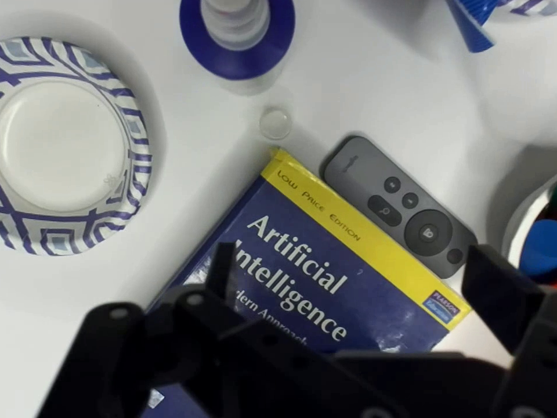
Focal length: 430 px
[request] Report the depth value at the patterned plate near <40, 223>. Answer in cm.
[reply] approx. 31.6 cm
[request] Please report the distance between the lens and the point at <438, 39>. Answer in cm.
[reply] approx. 31.8 cm
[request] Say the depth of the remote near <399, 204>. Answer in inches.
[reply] approx. 13.2 in
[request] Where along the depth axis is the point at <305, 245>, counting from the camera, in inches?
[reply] approx. 11.8 in
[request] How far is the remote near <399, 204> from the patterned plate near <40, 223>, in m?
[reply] approx. 0.275 m
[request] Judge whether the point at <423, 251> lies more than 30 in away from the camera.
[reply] no
